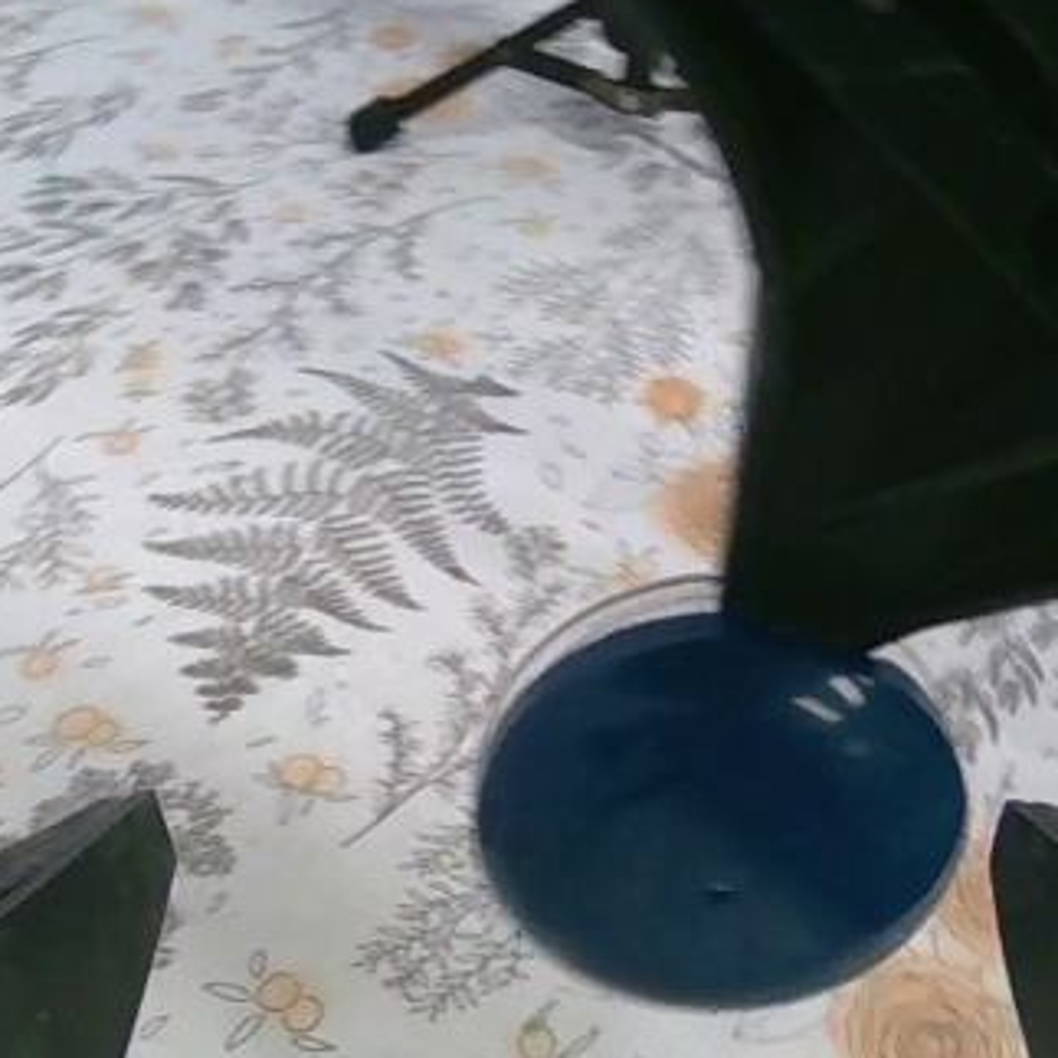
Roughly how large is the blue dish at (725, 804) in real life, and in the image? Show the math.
Real size: about 6.8 cm
Edges: (492, 750), (945, 883)
Size in the image = sqrt((945 - 492)^2 + (883 - 750)^2) = 472 px
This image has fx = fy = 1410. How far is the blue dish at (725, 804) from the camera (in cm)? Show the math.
Depth = focal length * real size / size in the image = 1410 * 6.8 / 472 = 20.3 cm
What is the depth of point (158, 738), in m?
0.358
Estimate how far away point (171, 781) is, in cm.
35.0
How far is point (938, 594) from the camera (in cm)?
18.6
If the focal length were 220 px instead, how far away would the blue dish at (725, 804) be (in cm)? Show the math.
Depth = focal length * real size / size in the image = 220 * 6.8 / 472 = 3.2 cm
